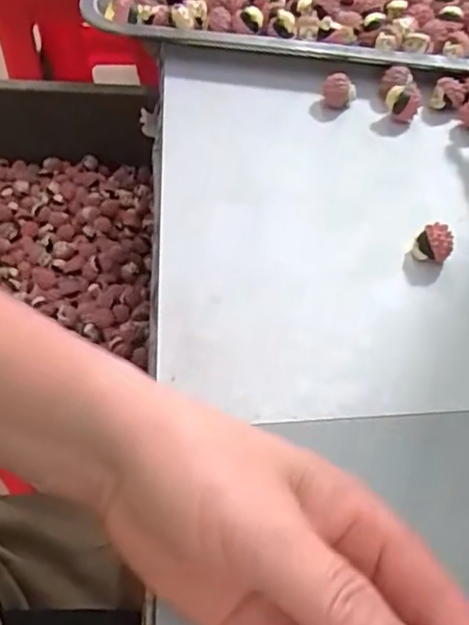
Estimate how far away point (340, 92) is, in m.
0.39
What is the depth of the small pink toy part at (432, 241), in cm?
32.6
